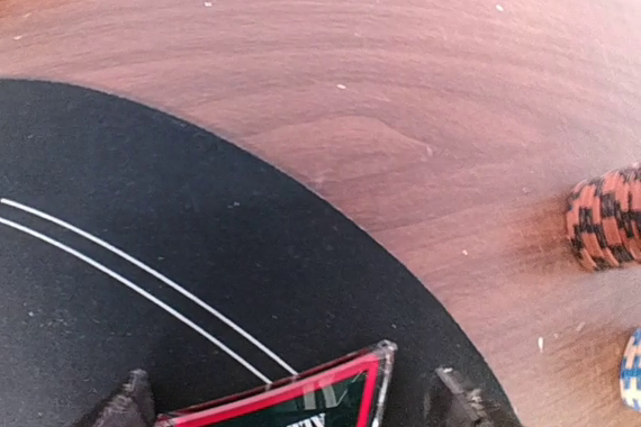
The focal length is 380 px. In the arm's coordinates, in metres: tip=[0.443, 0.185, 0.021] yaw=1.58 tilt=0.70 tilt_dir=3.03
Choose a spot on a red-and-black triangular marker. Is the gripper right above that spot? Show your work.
Red-and-black triangular marker: at (315, 419)
Where the gripper would land: (292, 398)
Gap right in the image: about 0.006 m
Gap up in the image: about -0.007 m
Image right, in the arm's axes = (cos(yaw), sin(yaw)) = (cos(1.58), sin(1.58)) = (-0.009, 1.000)
Image up, in the arm's axes = (-sin(yaw), cos(yaw)) = (-1.000, -0.009)
Move = gap right * image right + gap up * image up = 0.006 * (-0.009, 1.000) + (-0.007) * (-1.000, -0.009) = (0.007, 0.006) m
Goal = tip + move = (0.443, 0.185) + (0.007, 0.006) = (0.450, 0.191) m
Length of the move = sqrt(0.007^2 + 0.006^2) = 0.009 m
Lined up (within 0.02 m)? 0.009 < 0.02, so yes
